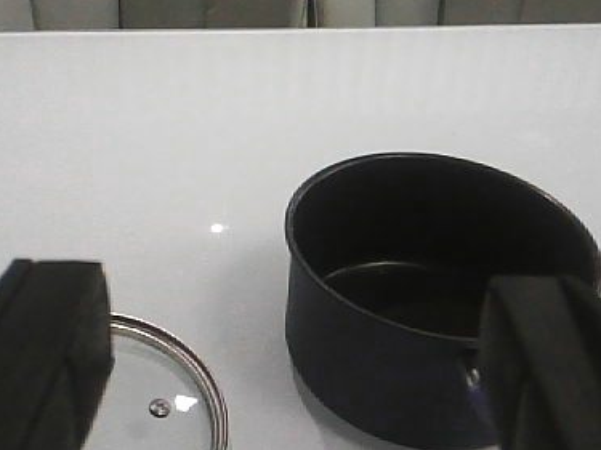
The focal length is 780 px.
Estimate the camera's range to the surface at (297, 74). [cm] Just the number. 79.3
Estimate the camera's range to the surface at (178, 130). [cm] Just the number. 68.1
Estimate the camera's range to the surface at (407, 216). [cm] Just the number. 51.5
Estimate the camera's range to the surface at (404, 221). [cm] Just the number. 51.8
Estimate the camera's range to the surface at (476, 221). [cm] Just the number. 49.9
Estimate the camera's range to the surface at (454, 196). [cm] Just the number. 49.8
